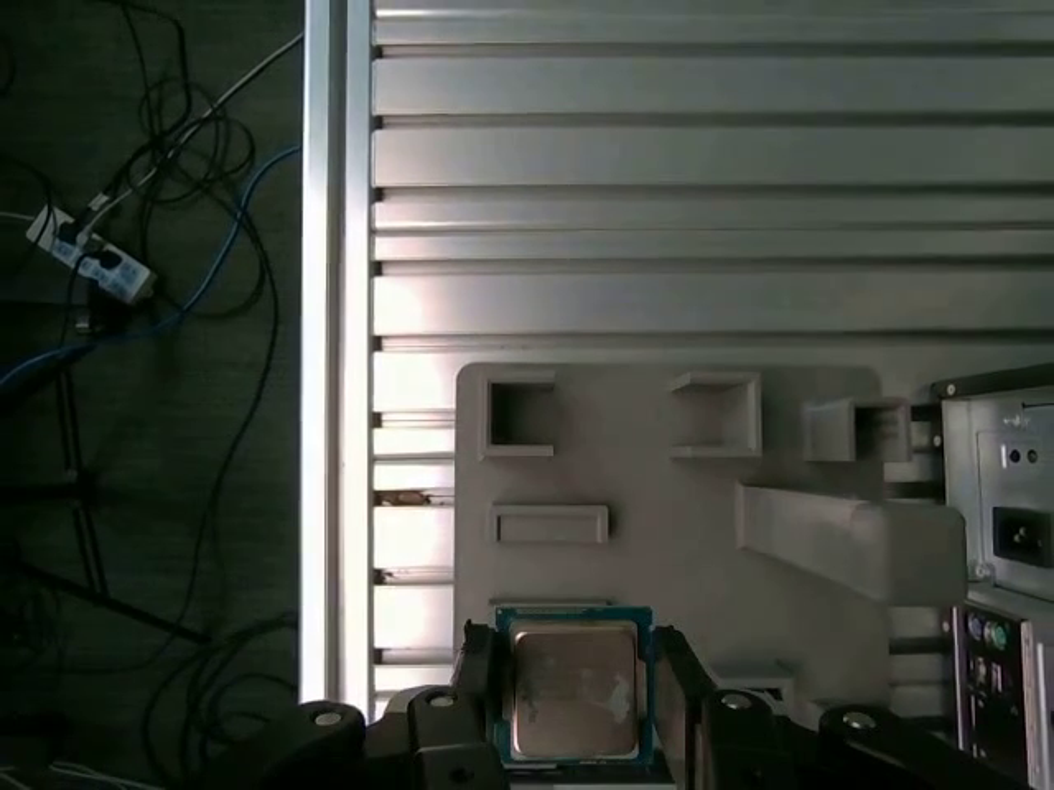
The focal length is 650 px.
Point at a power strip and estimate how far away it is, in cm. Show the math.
Pixel: (125, 280)
Edges: (34, 219), (150, 295)
Span in pixels = √((150 - 34)² + (295 - 219)²) = 139 px
Physical span ≈ 24.5 cm
Distance = focal length · physical span / span in pixels = 650 · 24.5 / 139 = 114.6 cm
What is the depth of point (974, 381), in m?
0.306
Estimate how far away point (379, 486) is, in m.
0.335
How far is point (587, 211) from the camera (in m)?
0.345
